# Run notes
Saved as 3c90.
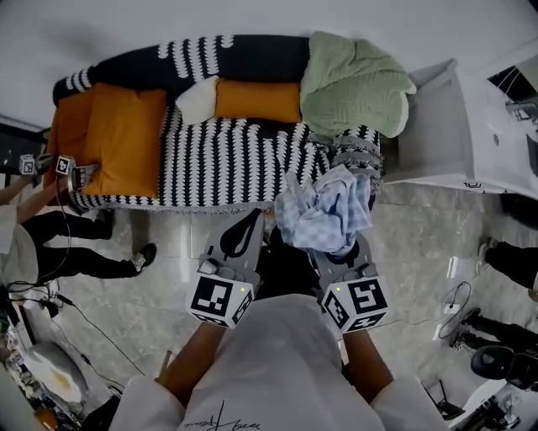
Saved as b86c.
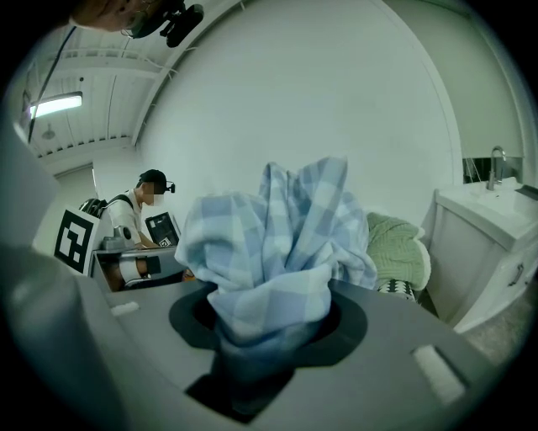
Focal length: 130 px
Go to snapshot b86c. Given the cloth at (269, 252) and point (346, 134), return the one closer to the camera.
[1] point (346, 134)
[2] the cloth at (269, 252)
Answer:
2
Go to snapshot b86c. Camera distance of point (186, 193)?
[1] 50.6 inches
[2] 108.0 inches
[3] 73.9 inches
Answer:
1
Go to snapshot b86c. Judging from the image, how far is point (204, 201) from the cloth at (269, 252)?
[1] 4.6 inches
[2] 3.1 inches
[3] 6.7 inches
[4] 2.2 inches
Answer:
4
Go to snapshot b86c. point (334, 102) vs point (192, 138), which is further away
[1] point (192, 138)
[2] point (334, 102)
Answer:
1
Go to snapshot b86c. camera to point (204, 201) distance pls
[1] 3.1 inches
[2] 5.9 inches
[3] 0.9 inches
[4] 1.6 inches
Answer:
1
